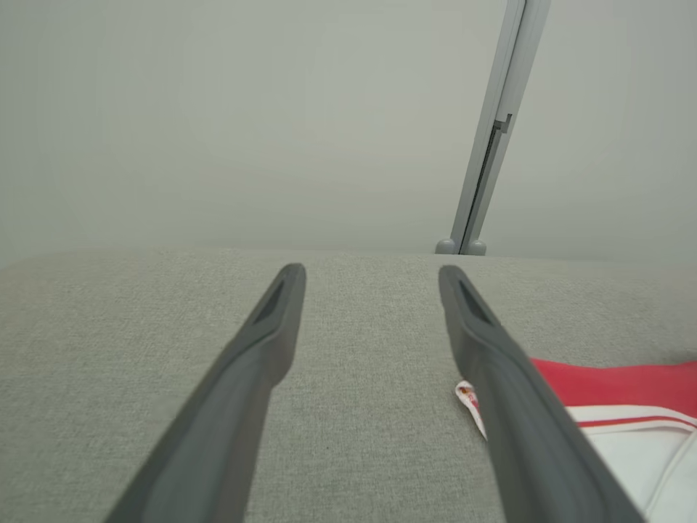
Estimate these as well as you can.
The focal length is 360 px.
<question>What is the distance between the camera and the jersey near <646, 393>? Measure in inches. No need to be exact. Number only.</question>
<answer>9</answer>
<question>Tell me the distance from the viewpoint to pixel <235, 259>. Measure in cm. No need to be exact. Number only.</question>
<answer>41</answer>
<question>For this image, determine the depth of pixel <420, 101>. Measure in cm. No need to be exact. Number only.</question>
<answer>61</answer>
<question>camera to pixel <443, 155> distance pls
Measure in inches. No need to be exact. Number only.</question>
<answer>26</answer>
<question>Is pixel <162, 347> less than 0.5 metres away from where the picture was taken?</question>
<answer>Yes</answer>
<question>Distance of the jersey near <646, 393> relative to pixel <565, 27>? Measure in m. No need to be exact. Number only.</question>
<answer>0.61</answer>
